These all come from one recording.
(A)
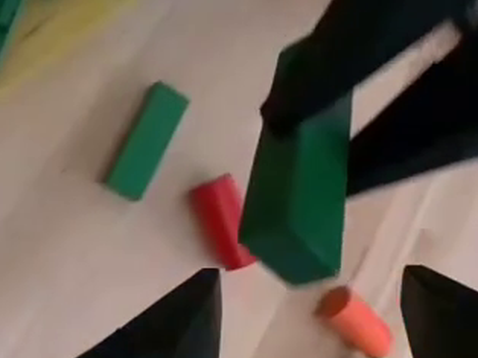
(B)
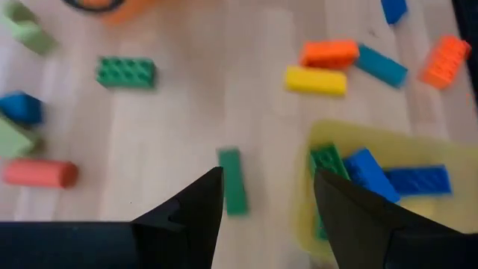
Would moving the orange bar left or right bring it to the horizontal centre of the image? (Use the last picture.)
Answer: right
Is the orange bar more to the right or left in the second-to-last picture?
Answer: right
